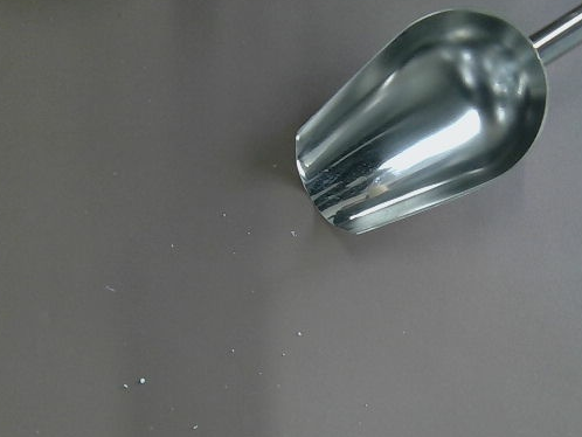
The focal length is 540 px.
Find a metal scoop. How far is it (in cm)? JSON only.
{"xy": [443, 111], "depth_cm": 31.0}
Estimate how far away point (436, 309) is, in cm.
33.7
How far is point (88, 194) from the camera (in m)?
0.33
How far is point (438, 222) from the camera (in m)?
0.34
